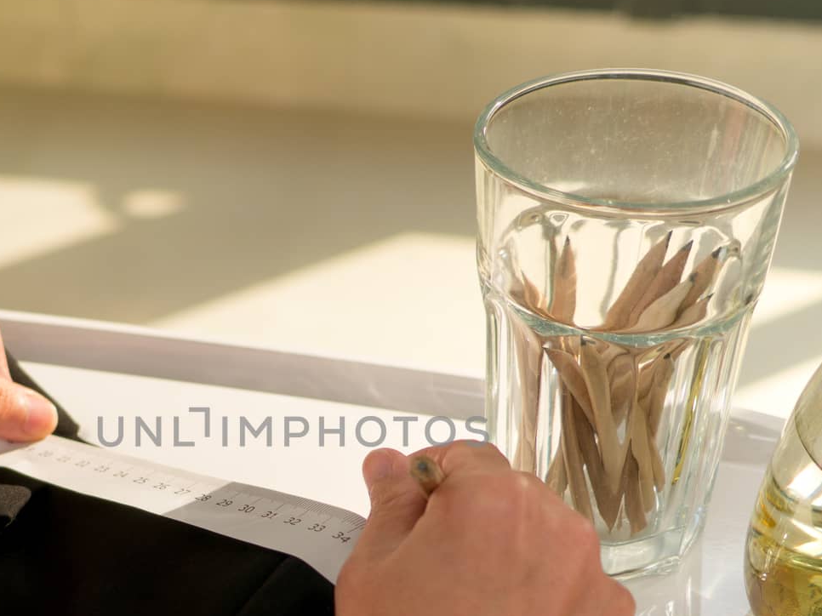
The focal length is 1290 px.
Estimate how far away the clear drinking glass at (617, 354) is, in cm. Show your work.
Edges: (731, 87), (610, 574)
Physical size ~ 20.3 cm
Size in the image = sqrt((731 - 610)**2 + (574 - 87)**2) = 502 px
Distance = focal length * physical size / size in the image = 1290 * 20.3 / 502 = 52.2 cm
